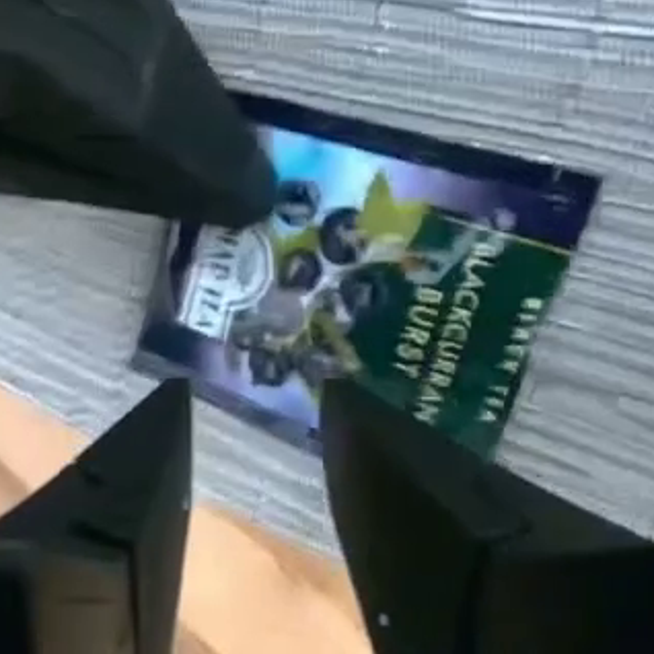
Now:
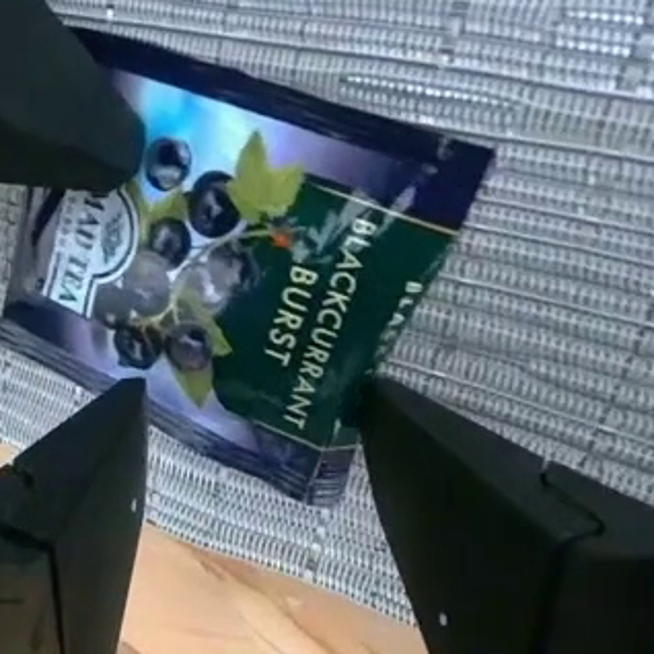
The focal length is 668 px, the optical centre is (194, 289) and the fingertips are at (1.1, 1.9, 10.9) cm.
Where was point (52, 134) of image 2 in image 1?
[210, 177]
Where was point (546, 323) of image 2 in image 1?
[637, 367]
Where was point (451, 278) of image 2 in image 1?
[553, 320]
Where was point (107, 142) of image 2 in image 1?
[248, 184]
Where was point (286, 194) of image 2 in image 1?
[411, 224]
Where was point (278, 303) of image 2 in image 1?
[406, 320]
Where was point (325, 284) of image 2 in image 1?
[450, 302]
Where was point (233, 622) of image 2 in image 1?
[302, 621]
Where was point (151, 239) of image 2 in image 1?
[284, 269]
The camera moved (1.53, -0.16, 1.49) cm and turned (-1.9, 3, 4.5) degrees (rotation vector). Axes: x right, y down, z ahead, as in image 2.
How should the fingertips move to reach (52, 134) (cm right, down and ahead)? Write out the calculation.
In image 1: (210, 177)
Lens distortion: small
With the camera's turn undone = (210, 177) rotated by (1.9, -3, -4.5) degrees = (165, 155)
Parallax in x = 165 - 52 = 113 px
Pixels from centre = 165 - 194 = -29 px
Depth = (focal length × move right - pixels from centre × move ahead) / parallax = (668 × 1.53 - (-29) × 1.49) / 113 = (1022.04 - (-43.21)) / 113 = 1065.25 / 113 = 9.4 cm
Right of the camera = (x - centre x) × depth / focal length = (52 - 194) × 9.4 / 668 = -2.0 cm
Down from the camera = (y - centre y) × depth / focal length = (134 - 289) × 9.4 / 668 = -2.2 cm
From the fingertips = (right, down, depth) - fingertips = (-2.0, -2.2, 9.4) - (1.1, 1.9, 10.9) = (-3.1, -4.1, -1.5) cm
Between the fingers? no
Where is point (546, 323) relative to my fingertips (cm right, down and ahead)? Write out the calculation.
In image 1: (637, 367)
Lens distortion: small
With the camera's turn undone = (637, 367) rotated by (1.9, -3, -4.5) degrees = (591, 310)
Parallax in x = 591 - 546 = 45 px
Pixels from centre = 591 - 194 = 397 px
Depth = (focal length × move right - pixels from centre × move ahead) / parallax = (668 × 1.53 - 397 × 1.49) / 45 = (1022.04 - 591.53) / 45 = 430.51 / 45 = 9.6 cm
Right of the camera = (x - centre x) × depth / focal length = (546 - 194) × 9.6 / 668 = 5.1 cm
Down from the camera = (y - centre y) × depth / focal length = (323 - 289) × 9.6 / 668 = 0.5 cm
From the fingertips = (right, down, depth) - fingertips = (5.1, 0.5, 9.6) - (1.1, 1.9, 10.9) = (4.0, -1.4, -1.3) cm
Between the fingers? maybe
